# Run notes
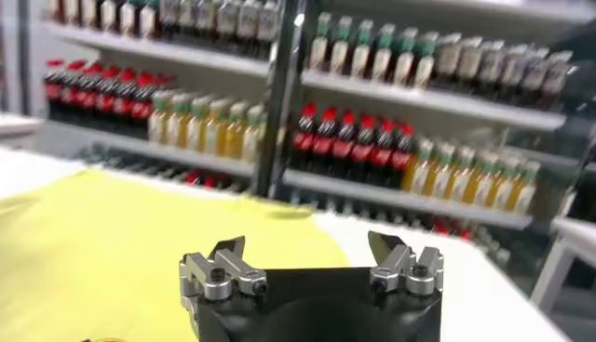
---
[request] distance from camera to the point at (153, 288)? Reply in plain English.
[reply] Estimated at 28.2 cm.
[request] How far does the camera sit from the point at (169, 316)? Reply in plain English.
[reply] Close to 25.6 cm.
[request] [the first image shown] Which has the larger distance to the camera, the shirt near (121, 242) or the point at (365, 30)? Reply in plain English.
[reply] The point at (365, 30) is deeper.
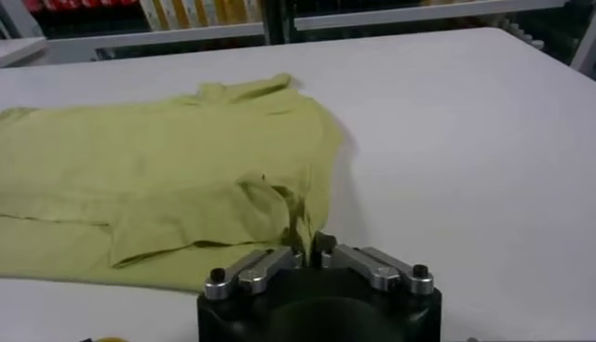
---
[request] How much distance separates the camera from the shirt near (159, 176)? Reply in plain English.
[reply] Looks like 32.5 cm.
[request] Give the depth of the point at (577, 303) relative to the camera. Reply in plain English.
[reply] It's about 20.3 cm away.
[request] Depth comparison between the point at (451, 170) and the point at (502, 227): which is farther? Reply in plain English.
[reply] Farther: the point at (451, 170)
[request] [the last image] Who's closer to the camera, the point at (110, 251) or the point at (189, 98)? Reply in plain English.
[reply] It looks like the point at (110, 251) is nearer.
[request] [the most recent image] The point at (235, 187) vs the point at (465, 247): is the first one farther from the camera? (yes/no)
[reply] Yes.
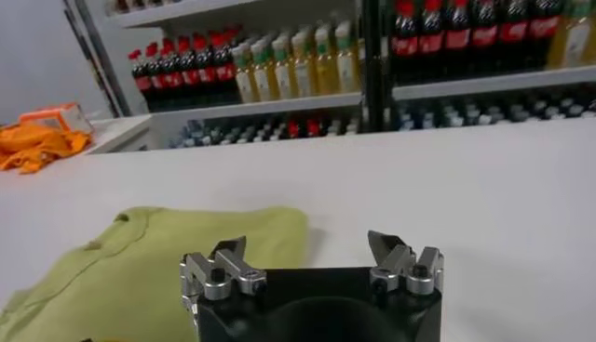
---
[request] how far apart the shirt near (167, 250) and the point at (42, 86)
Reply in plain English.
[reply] I get 234.4 cm.
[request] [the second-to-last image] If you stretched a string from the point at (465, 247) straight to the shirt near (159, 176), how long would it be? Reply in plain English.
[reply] Just about 29.6 cm.
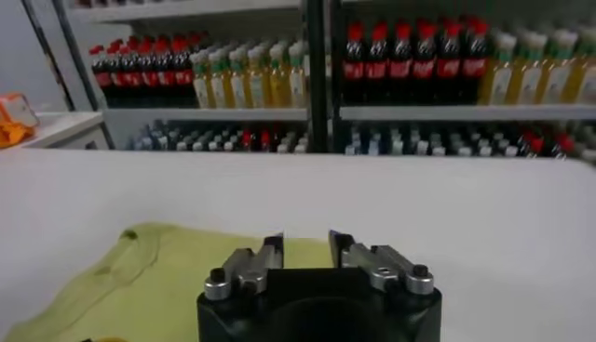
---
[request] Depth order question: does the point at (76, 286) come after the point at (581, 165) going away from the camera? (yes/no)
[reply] No.
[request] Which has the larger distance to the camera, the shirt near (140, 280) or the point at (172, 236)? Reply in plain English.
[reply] The point at (172, 236) is further.
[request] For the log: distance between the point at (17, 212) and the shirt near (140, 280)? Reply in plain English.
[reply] roughly 31.6 cm
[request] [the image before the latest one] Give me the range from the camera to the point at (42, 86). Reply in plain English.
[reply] The camera is 200.1 cm from the point at (42, 86).
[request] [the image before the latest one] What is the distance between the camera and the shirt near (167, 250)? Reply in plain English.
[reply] Maybe 35.8 cm.
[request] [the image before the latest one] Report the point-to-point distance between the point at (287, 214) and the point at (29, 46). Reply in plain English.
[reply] Looks like 237.8 cm.
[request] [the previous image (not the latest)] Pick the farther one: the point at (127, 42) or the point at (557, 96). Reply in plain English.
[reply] I'd go with the point at (127, 42).
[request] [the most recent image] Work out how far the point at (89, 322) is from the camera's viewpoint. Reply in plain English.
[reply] Around 29.7 cm.
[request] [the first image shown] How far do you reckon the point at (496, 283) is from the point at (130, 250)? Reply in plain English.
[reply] The distance is about 40.7 cm.
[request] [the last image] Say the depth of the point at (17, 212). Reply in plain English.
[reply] Looks like 49.0 cm.
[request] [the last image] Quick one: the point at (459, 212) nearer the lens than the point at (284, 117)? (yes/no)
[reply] Yes.
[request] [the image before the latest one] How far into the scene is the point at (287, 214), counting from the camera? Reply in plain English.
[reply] Approximately 36.9 cm.
